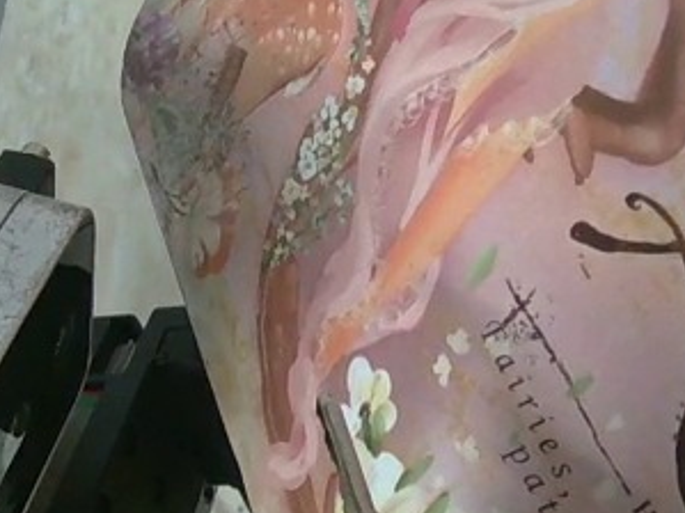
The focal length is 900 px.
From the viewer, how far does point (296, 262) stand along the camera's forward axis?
5.21 inches

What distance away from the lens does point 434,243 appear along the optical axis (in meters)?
0.110

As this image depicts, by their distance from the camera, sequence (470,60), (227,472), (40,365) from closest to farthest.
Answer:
(470,60), (40,365), (227,472)

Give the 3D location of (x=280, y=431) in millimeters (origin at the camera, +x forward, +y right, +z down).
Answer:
(132, -9, 26)

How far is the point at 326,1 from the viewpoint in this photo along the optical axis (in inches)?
5.29

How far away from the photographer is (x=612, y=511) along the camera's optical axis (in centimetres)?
8.6

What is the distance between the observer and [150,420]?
184mm

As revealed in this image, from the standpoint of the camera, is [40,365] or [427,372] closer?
[427,372]

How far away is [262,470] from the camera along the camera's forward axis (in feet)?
0.441

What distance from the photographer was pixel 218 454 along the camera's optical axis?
20.2 cm

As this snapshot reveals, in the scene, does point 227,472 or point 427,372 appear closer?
point 427,372

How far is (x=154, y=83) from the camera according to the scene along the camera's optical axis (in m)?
0.176

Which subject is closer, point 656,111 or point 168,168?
point 656,111

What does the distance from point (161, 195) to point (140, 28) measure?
0.039 metres

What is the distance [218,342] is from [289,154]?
0.033 m

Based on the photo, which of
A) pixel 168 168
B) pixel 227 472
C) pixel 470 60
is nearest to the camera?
pixel 470 60

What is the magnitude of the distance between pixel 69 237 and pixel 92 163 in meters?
0.304

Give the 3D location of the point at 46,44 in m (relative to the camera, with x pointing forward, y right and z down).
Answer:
(0.498, -0.158, -0.113)

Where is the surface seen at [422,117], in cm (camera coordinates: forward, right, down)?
(11.4, 1.0, -1.7)

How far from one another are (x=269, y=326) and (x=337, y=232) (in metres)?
0.020

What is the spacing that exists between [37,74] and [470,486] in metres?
0.458

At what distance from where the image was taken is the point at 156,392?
18.7cm

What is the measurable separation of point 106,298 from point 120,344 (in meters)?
0.201
